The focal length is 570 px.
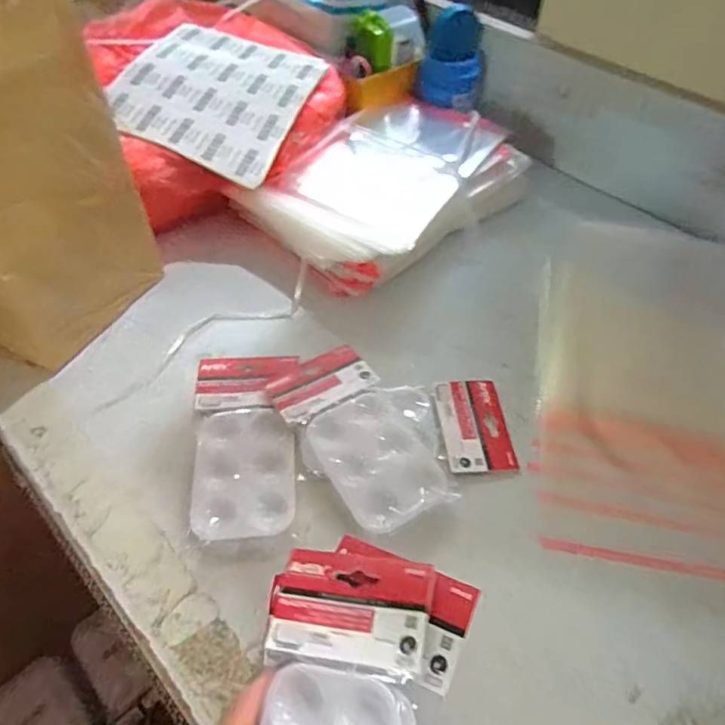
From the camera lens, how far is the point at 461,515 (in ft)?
1.567

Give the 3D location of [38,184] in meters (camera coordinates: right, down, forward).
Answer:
(-0.273, -0.150, 0.484)

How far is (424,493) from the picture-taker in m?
0.477

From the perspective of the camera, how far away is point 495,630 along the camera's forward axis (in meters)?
0.430

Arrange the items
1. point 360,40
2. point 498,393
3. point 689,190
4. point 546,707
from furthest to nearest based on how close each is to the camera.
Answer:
point 360,40
point 689,190
point 498,393
point 546,707

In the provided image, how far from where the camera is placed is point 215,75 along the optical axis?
0.692 m

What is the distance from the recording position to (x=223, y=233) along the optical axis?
675 mm

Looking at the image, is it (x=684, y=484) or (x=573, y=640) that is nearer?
(x=573, y=640)

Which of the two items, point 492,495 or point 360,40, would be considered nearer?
point 492,495

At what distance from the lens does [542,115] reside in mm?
782

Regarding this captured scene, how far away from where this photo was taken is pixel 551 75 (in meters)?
0.748

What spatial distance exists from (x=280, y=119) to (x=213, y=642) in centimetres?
55.9

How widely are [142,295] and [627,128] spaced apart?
0.627 m

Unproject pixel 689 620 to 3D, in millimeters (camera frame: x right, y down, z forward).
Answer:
(246, 194, 430)

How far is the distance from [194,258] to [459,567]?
45.8cm

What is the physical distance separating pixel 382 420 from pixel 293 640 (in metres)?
0.211

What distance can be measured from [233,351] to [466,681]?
36.6cm

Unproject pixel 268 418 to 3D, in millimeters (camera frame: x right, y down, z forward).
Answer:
(-87, 51, 528)

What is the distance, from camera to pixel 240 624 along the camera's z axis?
43.4 cm

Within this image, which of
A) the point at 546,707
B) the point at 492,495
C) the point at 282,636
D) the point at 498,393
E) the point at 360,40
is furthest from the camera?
the point at 360,40

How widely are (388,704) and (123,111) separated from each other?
2.068ft

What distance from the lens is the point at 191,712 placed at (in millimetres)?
400
